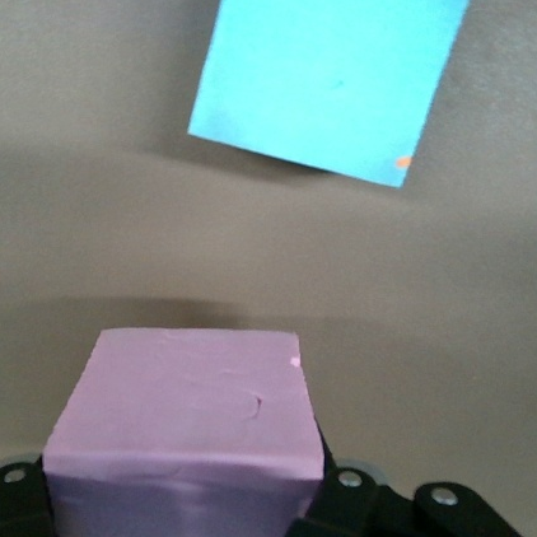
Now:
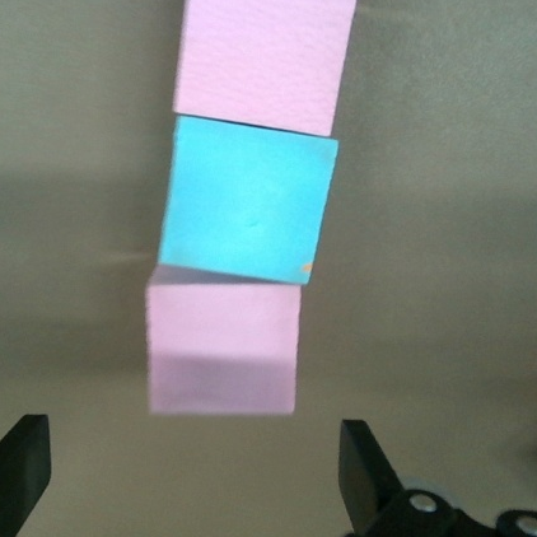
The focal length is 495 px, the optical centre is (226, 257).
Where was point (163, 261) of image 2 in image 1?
[195, 129]
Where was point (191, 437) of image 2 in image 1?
hidden
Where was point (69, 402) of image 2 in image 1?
[36, 348]
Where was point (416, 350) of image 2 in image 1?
[493, 316]
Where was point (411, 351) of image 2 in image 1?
[486, 317]
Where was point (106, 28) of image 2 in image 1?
out of view
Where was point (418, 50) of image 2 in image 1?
out of view
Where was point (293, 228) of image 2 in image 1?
[392, 97]
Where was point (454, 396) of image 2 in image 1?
[531, 379]
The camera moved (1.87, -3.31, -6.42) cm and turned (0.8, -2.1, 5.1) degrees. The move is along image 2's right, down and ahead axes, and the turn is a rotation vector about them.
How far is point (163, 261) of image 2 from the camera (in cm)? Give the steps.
In image 1: (195, 129)
Lens distortion: small
Corrected for the turn = (195, 129) rotated by (-0.8, 2.1, -5.1) degrees = (202, 139)
Disparity in y = 139 − 261 = -122 px
Pixels from centre = 139 − 257 = -118 px
Depth = (focal length × move down − pixels from centre × move ahead) ÷ disparity = (495 × (-3.31) − (-118) × (-6.42)) ÷ (-122) = (-1638.45 − 757.56) ÷ (-122) = -2396.01 ÷ (-122) = 19.6 cm
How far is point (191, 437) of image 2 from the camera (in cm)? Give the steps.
In image 1: hidden, so can't triangulate
Estimated depth ≈ 28.1 cm
